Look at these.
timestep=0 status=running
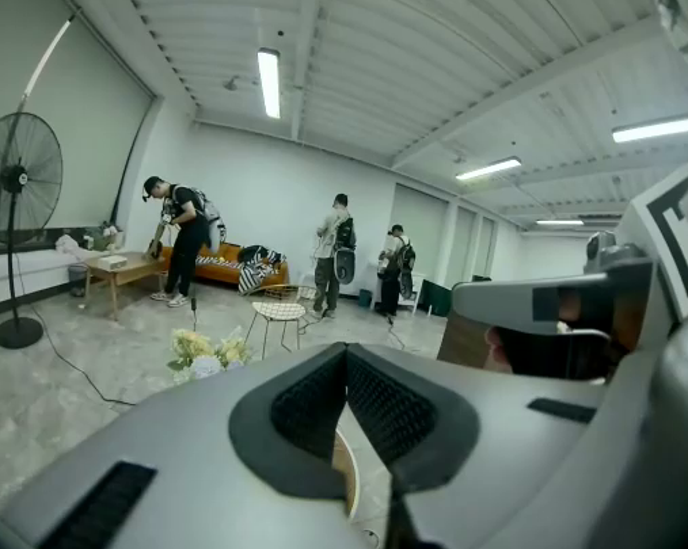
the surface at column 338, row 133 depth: 2.89 m
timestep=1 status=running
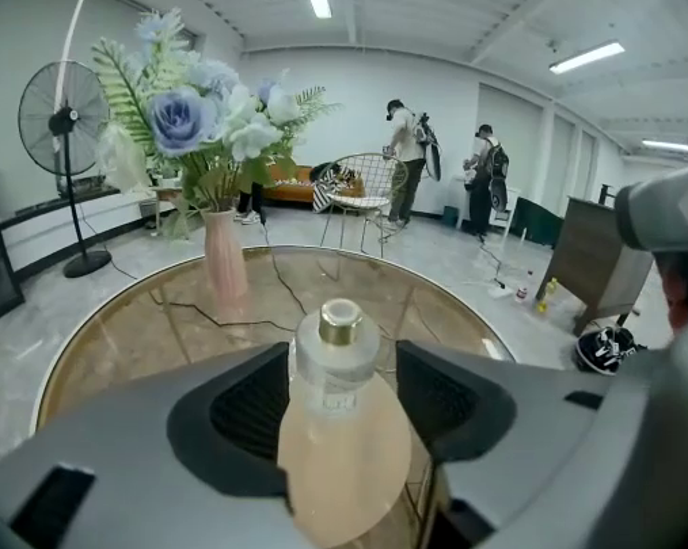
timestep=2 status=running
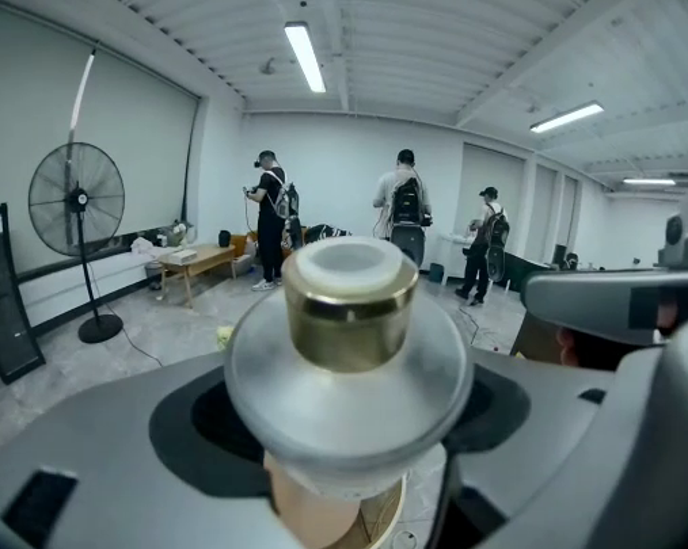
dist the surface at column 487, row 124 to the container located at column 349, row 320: 4.31 m
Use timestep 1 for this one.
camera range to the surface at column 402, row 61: 2.07 m
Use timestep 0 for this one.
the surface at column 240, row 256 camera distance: 2.93 m
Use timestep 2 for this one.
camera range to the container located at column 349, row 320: 0.07 m
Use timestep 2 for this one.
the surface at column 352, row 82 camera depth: 2.07 m
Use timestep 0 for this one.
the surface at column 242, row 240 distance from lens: 3.24 m
